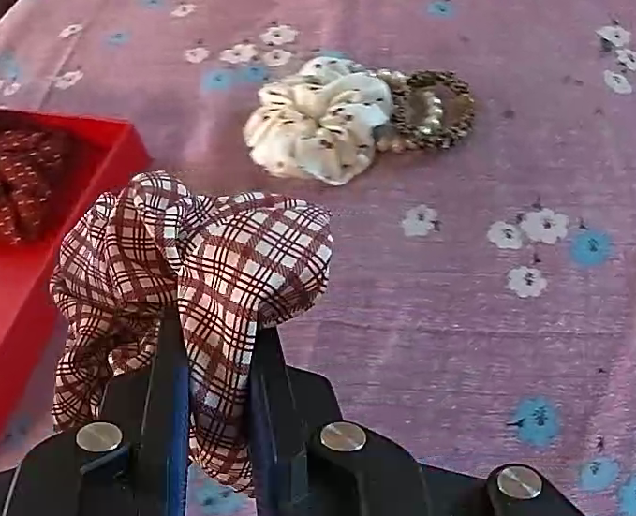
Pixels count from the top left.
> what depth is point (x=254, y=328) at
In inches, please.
About 4.0 inches.
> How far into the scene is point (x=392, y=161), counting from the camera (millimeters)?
It's 337 millimeters away.
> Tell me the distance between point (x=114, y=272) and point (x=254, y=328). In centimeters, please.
Straight line: 4.5 centimeters.
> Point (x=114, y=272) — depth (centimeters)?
About 12.8 centimeters from the camera.
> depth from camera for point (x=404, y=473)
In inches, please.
About 3.0 inches.
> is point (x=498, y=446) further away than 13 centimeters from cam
Yes.
